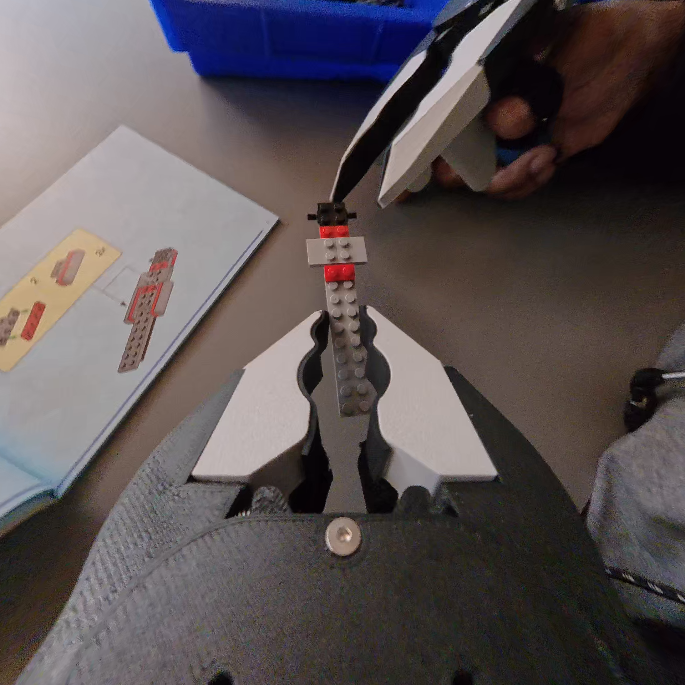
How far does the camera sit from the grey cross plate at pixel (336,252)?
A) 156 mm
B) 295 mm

A

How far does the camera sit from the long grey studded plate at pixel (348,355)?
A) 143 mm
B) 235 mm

A

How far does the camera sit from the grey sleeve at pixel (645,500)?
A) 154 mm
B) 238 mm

A

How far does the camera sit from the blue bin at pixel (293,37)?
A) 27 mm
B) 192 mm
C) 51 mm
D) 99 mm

B

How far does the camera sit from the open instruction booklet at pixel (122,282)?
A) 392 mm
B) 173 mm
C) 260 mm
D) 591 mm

B

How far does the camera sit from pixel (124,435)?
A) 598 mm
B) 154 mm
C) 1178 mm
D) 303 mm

B

